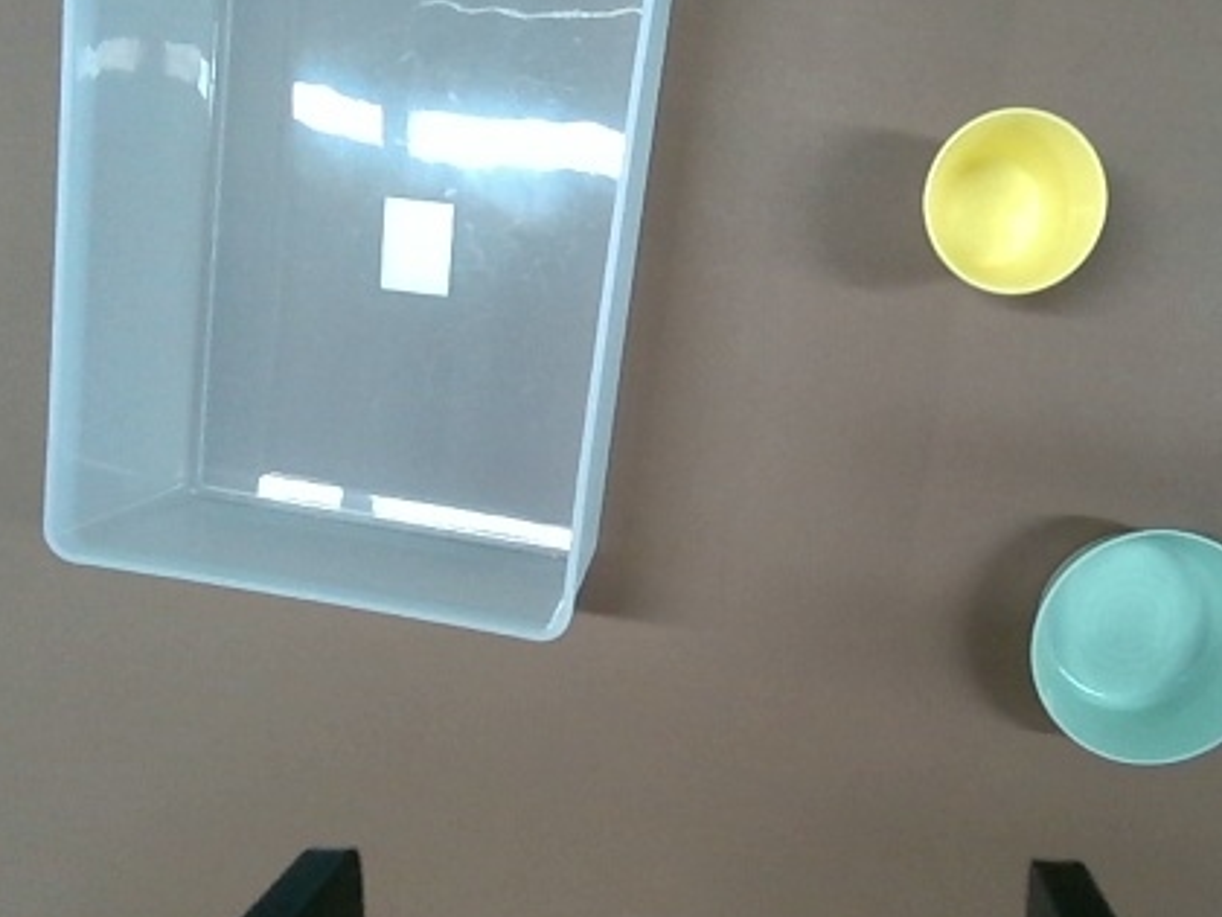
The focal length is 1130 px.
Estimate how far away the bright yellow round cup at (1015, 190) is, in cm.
53.7
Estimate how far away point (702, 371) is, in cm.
57.5
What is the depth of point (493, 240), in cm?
56.6
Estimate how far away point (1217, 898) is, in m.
0.618
